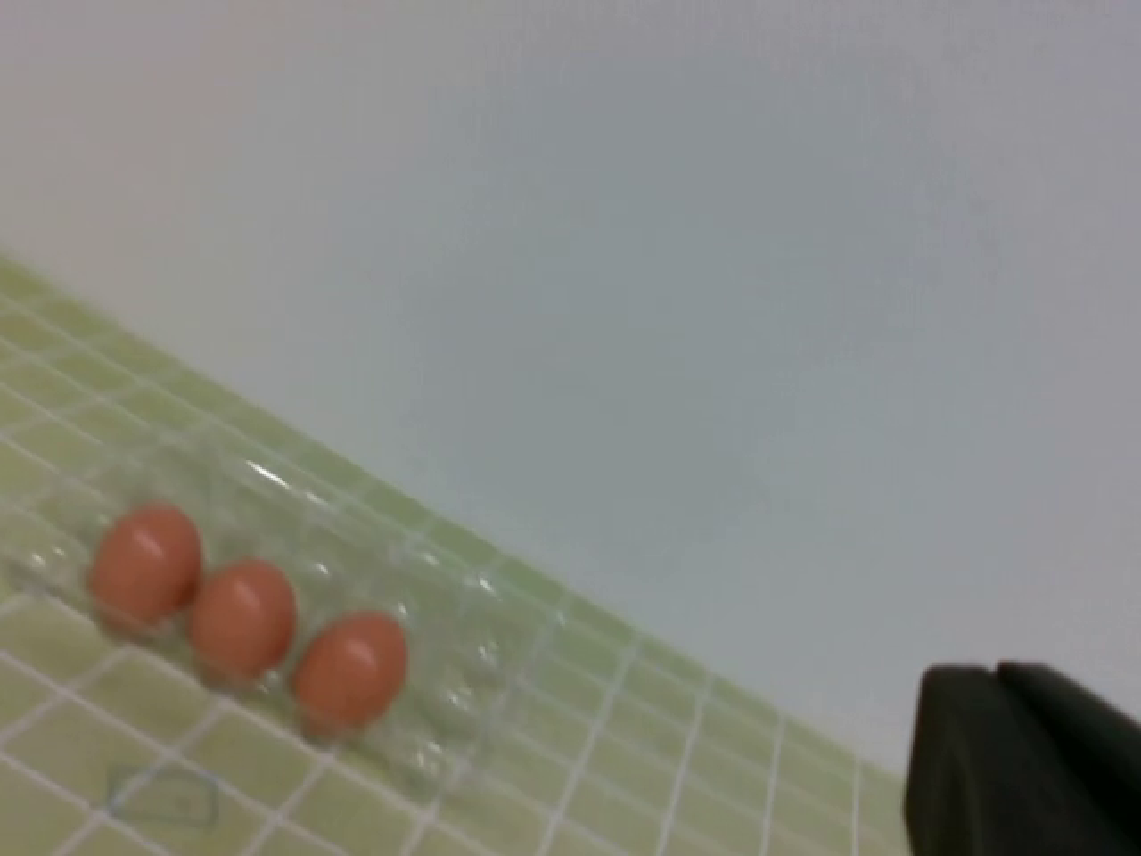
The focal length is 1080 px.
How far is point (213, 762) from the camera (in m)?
0.414
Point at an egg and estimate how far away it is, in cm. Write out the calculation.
Position in the image: (243, 616)
Opposite edges: (202, 661), (285, 577)
Apparent size = √((285 - 202)² + (661 - 577)²) = 118 px
Real size ≈ 4.5 cm
Distance = focal length · real size / apparent size = 1080 · 4.5 / 118 = 41.2 cm
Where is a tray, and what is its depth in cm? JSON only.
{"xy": [448, 591], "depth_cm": 57.5}
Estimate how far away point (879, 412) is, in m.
0.581
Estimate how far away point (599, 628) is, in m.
0.620
